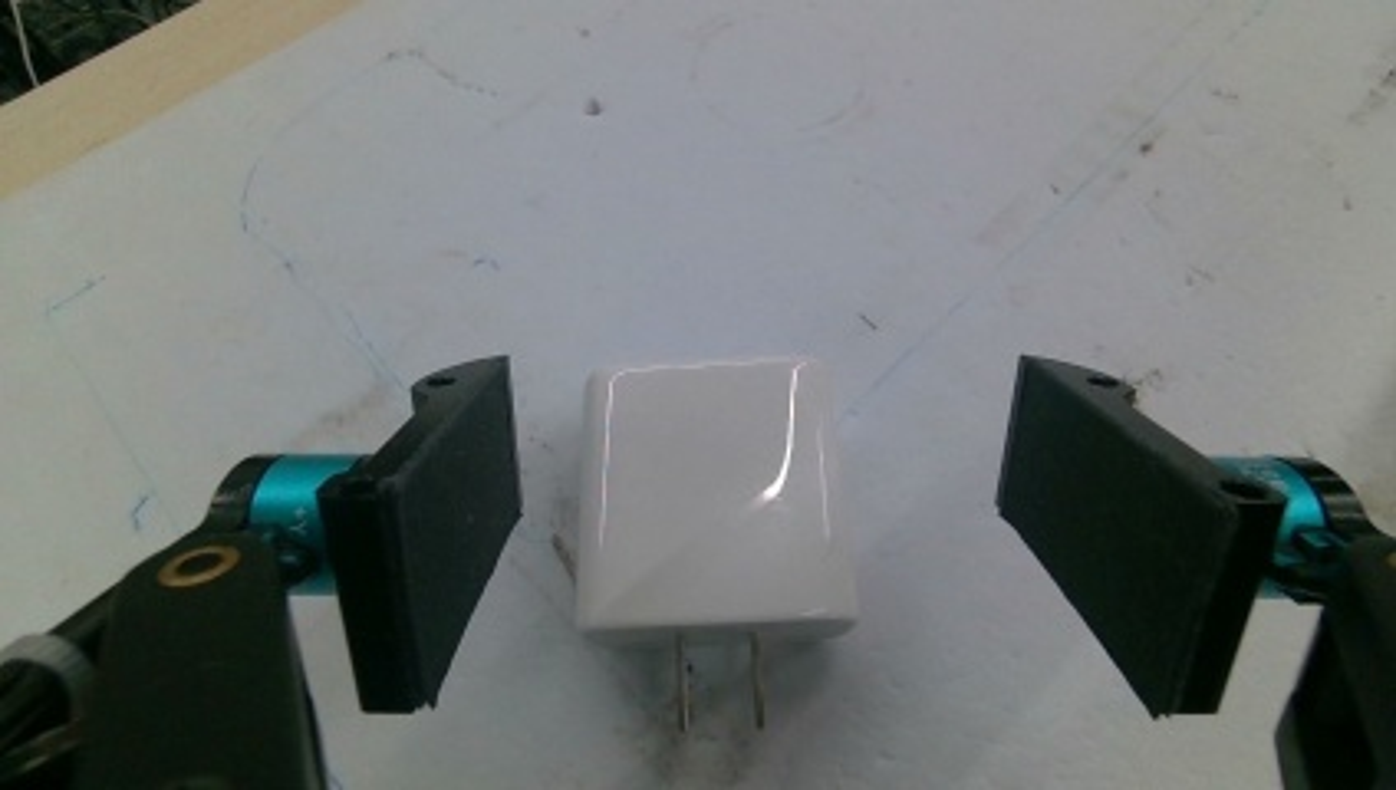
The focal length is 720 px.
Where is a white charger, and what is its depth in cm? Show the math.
Location: (716, 561)
Opposite edges: (577, 550), (847, 539)
Size in the image = sqrt((847 - 577)**2 + (550 - 539)**2) = 270 px
Actual size ~ 4.6 cm
Distance = focal length * actual size / size in the image = 720 * 4.6 / 270 = 12.3 cm
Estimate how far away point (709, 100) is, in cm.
20.2
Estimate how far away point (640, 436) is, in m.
0.130
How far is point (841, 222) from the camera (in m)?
0.181
